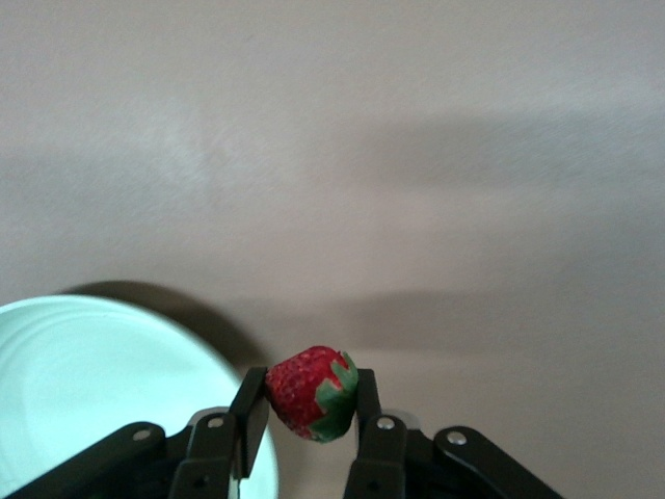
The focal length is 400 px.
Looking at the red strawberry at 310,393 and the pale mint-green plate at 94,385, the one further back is the pale mint-green plate.
